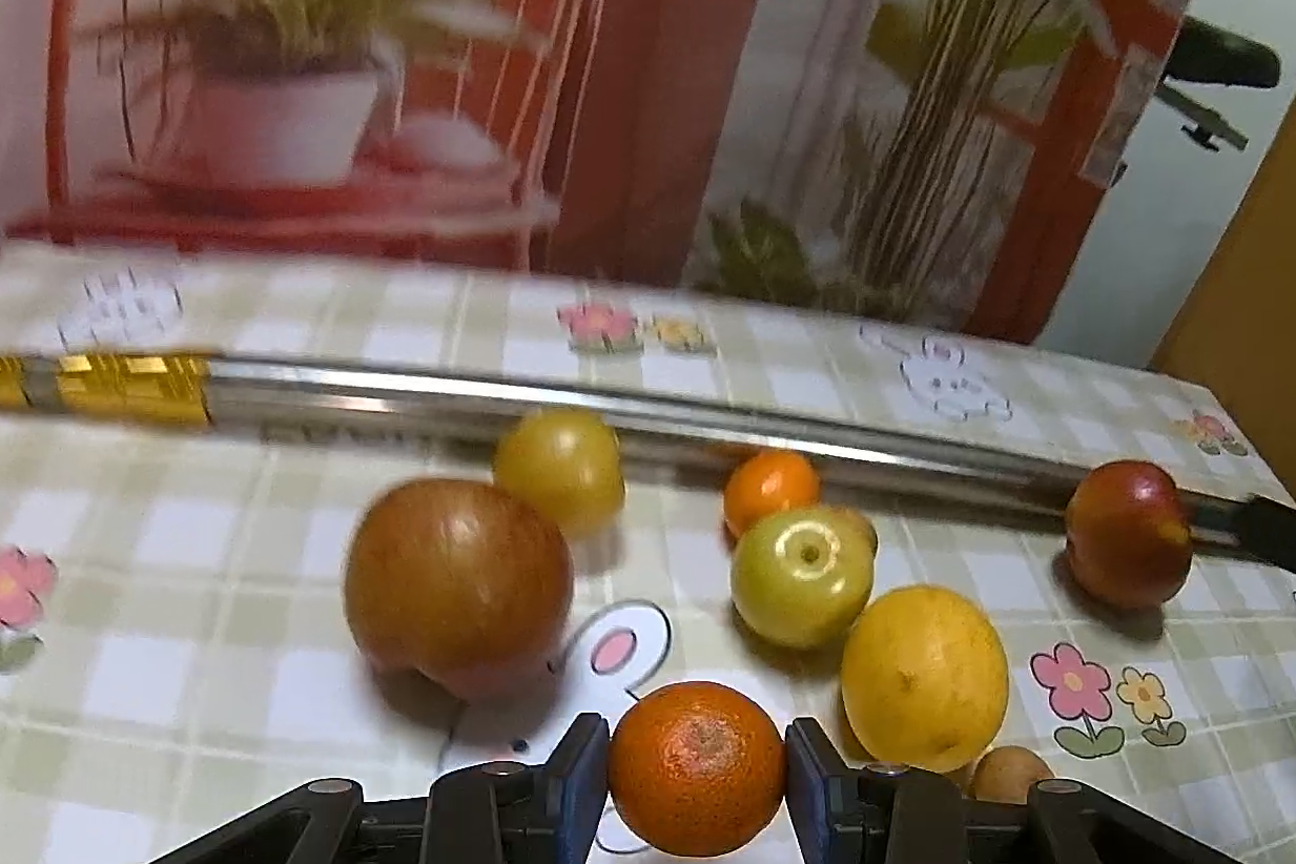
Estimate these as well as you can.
If you set aside whichever of the yellow plum and the tangerine @ (698, 768) is farther from the camera, is the yellow plum what remains?
1) yes 2) no
2
Turning the image 90 degrees counterclockwise, in which half would the red apple @ (1125, 534) land, top or bottom?
1) bottom 2) top
2
Which half of the photo should I crop off to keep the lemon, left or right?
1) right 2) left
2
Sweeping the gripper from the image's right edge toward its left edge, which object does it meet first, the big brown-red fruit @ (457, 584) or the lemon?
1) the lemon 2) the big brown-red fruit
1
To get the small brown fruit @ (1011, 776) more centred, should the arm rotate the camera a bit left?
1) yes 2) no
2
If the arm on the image's left takes whichever of the two is further left, which does it take, the big brown-red fruit @ (457, 584) or the tangerine @ (698, 768)?
1) the big brown-red fruit 2) the tangerine
1
